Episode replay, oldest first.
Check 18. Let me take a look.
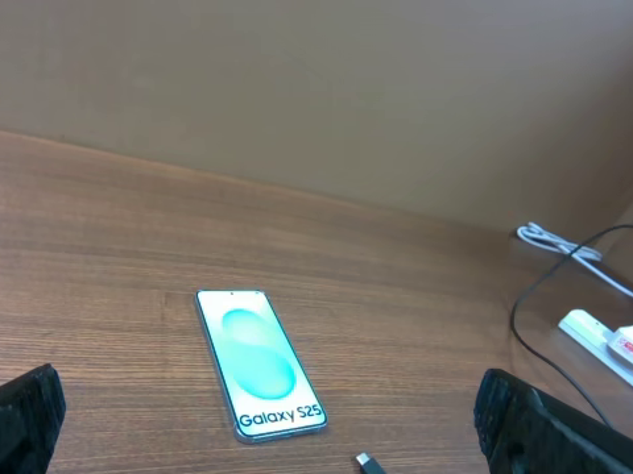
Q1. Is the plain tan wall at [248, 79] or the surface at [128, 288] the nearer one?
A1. the surface at [128, 288]

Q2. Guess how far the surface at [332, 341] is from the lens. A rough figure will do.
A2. 40 cm

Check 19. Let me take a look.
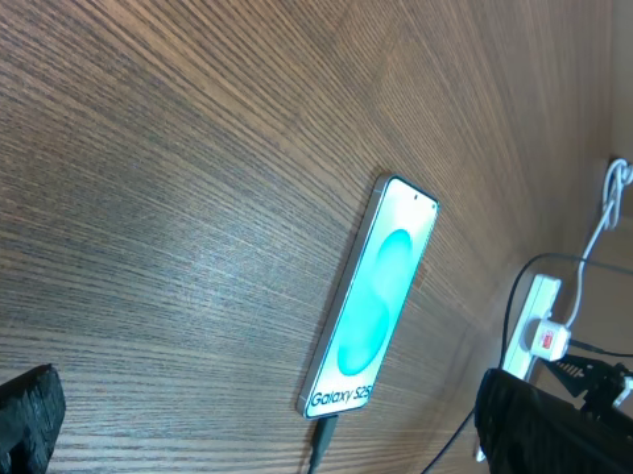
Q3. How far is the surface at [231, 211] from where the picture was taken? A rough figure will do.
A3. 17 cm

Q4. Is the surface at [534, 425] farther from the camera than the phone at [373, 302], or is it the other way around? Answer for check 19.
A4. the phone at [373, 302]

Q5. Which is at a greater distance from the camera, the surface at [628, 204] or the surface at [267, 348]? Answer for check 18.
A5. the surface at [628, 204]

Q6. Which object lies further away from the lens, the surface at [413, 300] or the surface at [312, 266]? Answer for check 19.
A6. the surface at [413, 300]

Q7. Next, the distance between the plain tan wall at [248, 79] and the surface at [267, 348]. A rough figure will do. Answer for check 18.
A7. 38 cm

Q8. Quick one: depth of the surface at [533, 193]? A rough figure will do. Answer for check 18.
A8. 87 cm

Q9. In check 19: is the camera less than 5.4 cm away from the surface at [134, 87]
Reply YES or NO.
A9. NO

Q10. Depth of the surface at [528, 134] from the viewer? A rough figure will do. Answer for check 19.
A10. 41 cm

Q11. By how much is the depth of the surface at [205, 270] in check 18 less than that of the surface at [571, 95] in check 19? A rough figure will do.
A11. 7 cm

